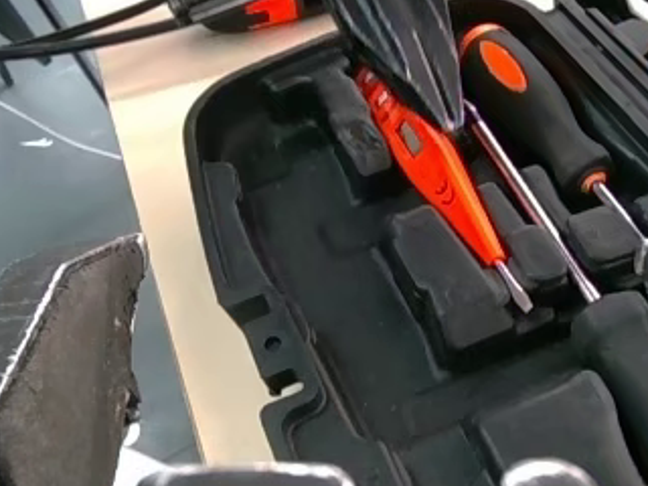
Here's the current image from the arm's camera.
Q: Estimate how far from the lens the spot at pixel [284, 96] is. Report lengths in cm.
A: The spot at pixel [284, 96] appears at a camera distance of 30.5cm.
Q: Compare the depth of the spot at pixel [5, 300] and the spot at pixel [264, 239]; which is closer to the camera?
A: In this photo, of the spot at pixel [5, 300] and the spot at pixel [264, 239], the one closer to the camera is the spot at pixel [5, 300].
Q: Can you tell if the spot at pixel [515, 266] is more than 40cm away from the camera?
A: nope
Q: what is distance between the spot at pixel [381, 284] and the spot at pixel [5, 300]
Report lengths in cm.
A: A straight line from the spot at pixel [381, 284] to the spot at pixel [5, 300] would be 19.0cm long.
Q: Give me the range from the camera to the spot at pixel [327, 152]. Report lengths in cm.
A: Looking through the camera, the spot at pixel [327, 152] is about 29.6cm away.
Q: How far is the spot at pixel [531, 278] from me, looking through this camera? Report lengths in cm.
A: Seen from the camera, the spot at pixel [531, 278] lies at a depth of 22.8cm.
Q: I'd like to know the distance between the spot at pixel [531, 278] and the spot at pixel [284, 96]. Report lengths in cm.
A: The real-world distance between the spot at pixel [531, 278] and the spot at pixel [284, 96] is approximately 12.5cm.
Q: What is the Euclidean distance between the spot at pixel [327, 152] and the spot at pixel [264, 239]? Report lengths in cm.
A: The 3D distance between the spot at pixel [327, 152] and the spot at pixel [264, 239] comes to 4.4cm.
